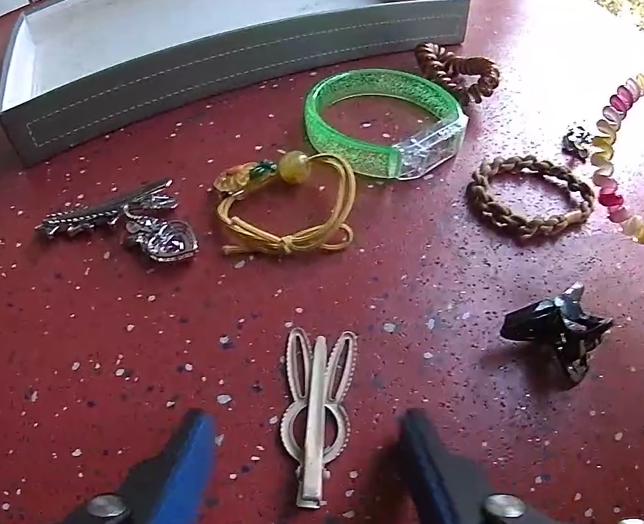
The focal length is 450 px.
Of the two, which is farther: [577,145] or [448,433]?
[577,145]

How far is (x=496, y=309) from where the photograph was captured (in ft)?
0.500

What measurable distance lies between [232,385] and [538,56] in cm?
31.0

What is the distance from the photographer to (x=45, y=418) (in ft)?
0.405

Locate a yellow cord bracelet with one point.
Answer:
(286, 204)

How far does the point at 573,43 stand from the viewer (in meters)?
0.316

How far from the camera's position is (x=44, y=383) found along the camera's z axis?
131 mm

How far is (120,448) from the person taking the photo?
0.120 m

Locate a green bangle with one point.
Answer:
(382, 123)

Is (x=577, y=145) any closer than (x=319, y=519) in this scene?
No

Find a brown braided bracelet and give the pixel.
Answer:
(529, 197)

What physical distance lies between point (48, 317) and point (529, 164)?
216mm

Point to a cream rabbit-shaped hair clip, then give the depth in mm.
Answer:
[317, 410], 127 mm

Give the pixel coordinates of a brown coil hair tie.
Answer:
(455,72)

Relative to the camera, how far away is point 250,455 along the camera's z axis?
4.76 inches

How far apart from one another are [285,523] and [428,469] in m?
0.047

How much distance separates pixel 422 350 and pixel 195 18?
0.964ft

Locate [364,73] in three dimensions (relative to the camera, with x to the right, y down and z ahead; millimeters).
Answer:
(23, -99, 223)

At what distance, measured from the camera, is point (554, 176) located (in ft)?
0.638

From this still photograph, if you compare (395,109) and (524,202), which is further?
(395,109)

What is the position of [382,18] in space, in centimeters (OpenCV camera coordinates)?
(3.7, -14.6, 24.2)

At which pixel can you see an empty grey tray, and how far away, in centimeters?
(228, 50), 21.4 centimeters

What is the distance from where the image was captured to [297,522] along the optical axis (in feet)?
0.358
